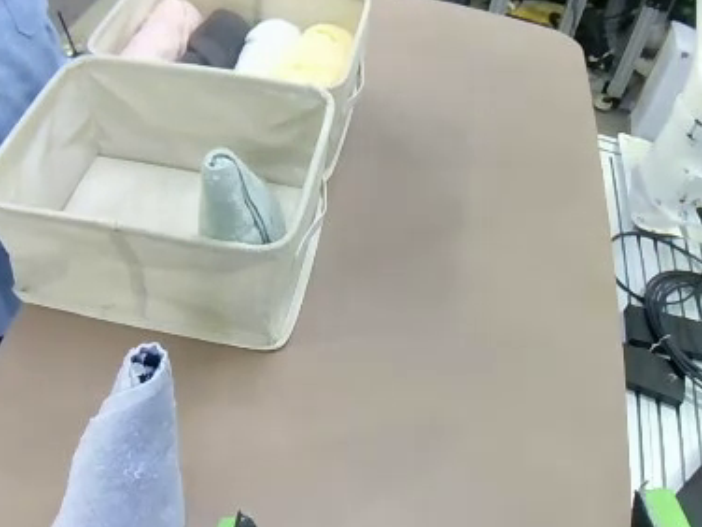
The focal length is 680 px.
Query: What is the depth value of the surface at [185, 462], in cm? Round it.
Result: 53 centimetres
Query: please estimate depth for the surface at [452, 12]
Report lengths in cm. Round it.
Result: 107 centimetres
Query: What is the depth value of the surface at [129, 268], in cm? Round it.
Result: 54 centimetres
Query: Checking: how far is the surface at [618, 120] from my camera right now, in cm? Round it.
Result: 251 centimetres
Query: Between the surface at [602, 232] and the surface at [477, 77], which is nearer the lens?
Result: the surface at [602, 232]
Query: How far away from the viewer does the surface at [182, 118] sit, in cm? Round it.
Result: 69 centimetres
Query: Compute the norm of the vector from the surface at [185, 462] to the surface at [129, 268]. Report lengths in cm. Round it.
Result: 17 centimetres
